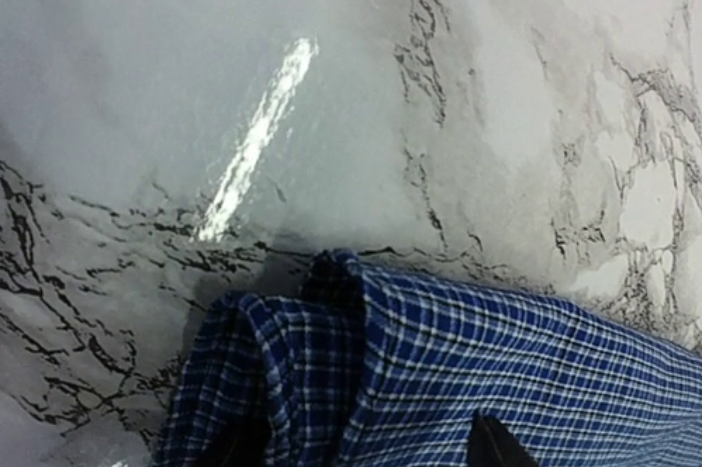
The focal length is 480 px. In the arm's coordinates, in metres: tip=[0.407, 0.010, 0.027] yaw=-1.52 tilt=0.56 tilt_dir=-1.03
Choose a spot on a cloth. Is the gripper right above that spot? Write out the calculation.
Cloth: pixel (367, 372)
Going straight down, the gripper lands at: (358, 436)
Error right in the image ≈ 0.002 m
Error up in the image ≈ 0.017 m
Image right, in the arm's axes = (cos(yaw), sin(yaw)) = (cos(-1.52), sin(-1.52)) = (0.051, -0.999)
Image up, in the arm's axes = (-sin(yaw), cos(yaw)) = (0.999, 0.051)
Move = error right × image right + error up × image up = 0.002 × (0.051, -0.999) + 0.017 × (0.999, 0.051) = (0.017, -0.001) m
Goal = tip + move = (0.407, 0.010) + (0.017, -0.001) = (0.424, 0.009) m
Distance to move = √(0.017² + (-0.001)²) = 0.017 m
Lined up (within 0.02 m)? 0.017 < 0.02, so yes
